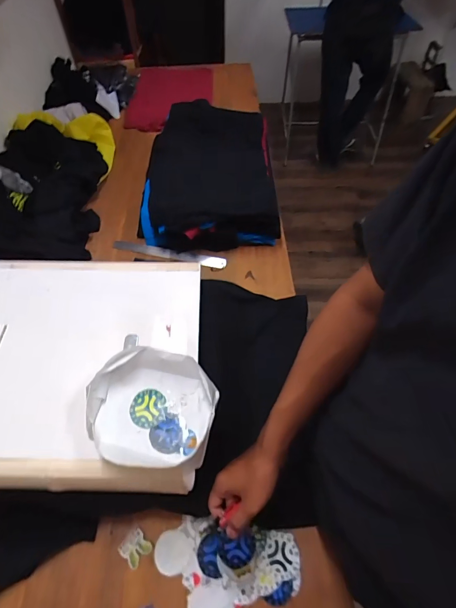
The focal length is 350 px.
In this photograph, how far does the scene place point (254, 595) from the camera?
0.58 metres

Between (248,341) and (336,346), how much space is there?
0.33 meters

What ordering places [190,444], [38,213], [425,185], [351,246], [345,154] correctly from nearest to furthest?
[425,185], [190,444], [38,213], [351,246], [345,154]

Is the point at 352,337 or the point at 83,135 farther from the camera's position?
the point at 83,135

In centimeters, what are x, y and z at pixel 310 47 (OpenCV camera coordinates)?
(50.9, -159.2, 200.8)

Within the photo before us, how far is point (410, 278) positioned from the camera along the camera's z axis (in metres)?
0.34

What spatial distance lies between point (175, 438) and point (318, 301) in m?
1.34

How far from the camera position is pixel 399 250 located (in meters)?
0.35

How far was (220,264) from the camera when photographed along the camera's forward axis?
0.92 metres

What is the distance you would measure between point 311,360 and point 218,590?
15.42 inches

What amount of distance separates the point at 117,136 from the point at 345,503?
128.6cm

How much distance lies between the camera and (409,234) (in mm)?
340

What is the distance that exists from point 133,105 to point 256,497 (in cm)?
142.8

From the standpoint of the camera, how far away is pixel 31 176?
0.92m

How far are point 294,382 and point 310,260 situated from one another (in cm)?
153.4

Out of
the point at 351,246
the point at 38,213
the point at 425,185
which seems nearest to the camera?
the point at 425,185

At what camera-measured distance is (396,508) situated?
36.0 cm

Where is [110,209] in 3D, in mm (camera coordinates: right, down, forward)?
(-361, -292, 1006)

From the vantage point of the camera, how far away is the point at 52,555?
59.2 centimetres

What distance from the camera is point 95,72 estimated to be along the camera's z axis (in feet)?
4.51

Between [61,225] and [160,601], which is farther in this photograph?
[61,225]

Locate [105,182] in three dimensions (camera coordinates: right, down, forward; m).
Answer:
(-0.405, -0.402, 1.071)

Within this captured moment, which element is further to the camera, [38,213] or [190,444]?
[38,213]
